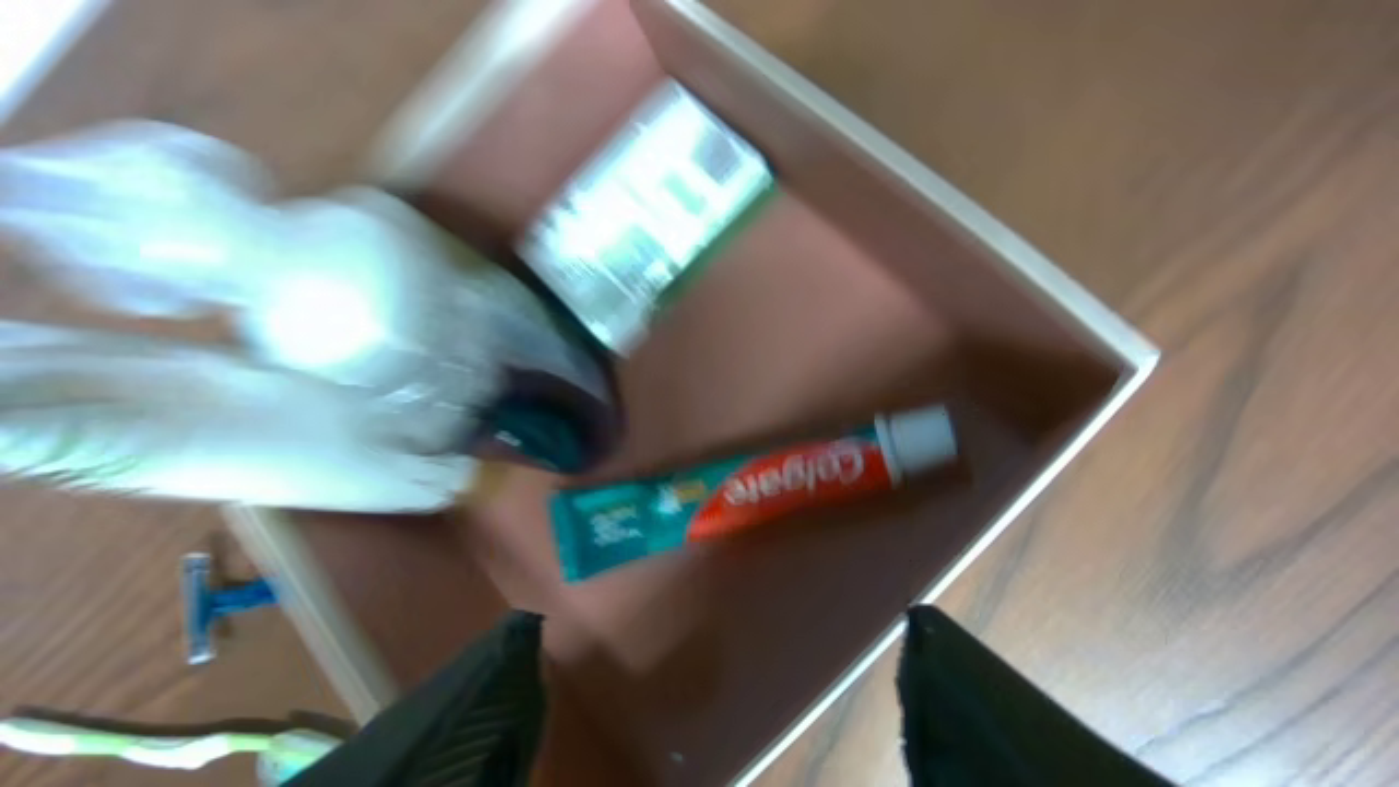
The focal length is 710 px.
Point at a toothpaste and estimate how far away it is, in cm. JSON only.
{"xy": [628, 521], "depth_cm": 24.9}
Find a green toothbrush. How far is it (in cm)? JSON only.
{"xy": [289, 750], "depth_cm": 27.3}
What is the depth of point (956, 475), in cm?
23.5
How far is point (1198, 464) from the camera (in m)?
0.220
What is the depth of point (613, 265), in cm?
25.2
